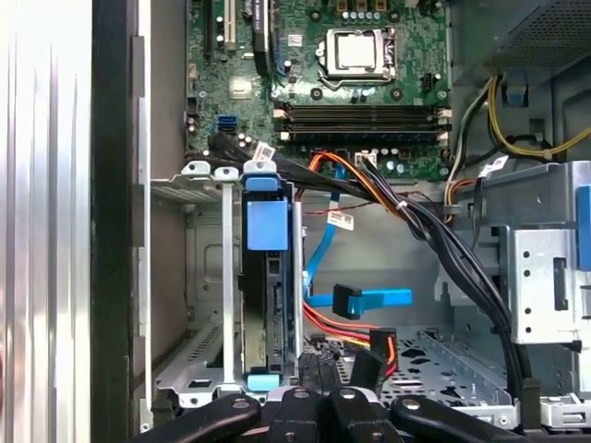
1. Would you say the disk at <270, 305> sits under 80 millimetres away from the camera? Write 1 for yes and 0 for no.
0
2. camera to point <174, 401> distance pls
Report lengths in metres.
0.186 metres.
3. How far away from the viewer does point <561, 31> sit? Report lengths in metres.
0.264 metres.
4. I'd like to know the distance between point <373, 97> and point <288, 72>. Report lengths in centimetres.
8.2 centimetres.
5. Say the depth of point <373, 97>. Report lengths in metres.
0.341 metres.
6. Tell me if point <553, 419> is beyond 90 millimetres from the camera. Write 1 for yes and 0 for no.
1
